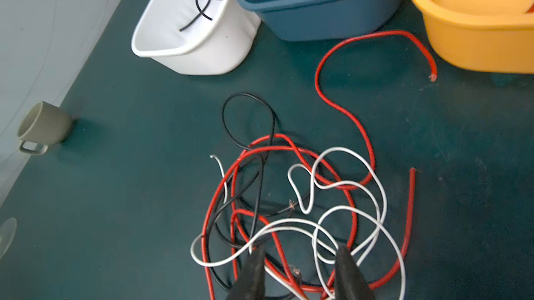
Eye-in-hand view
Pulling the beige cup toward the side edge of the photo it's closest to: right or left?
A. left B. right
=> A
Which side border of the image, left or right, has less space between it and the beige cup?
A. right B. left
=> B
